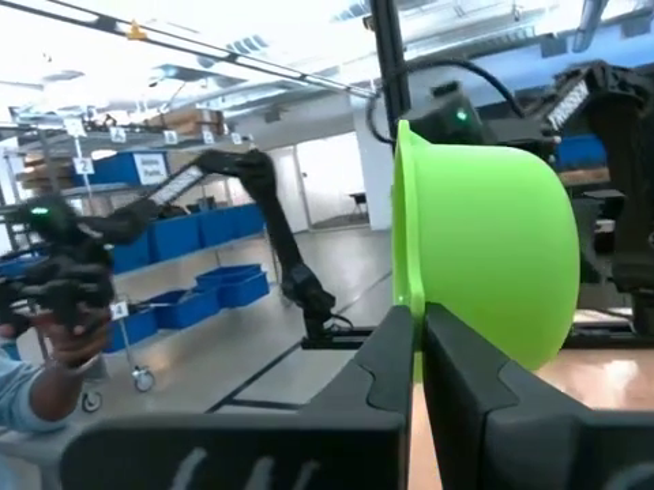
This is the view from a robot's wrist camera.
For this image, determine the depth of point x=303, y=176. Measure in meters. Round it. 5.54
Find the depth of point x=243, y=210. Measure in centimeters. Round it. 388
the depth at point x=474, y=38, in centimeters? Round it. 460
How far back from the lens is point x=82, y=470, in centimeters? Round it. 4
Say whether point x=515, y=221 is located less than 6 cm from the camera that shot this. Nope.
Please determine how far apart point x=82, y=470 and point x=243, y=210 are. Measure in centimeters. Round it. 392
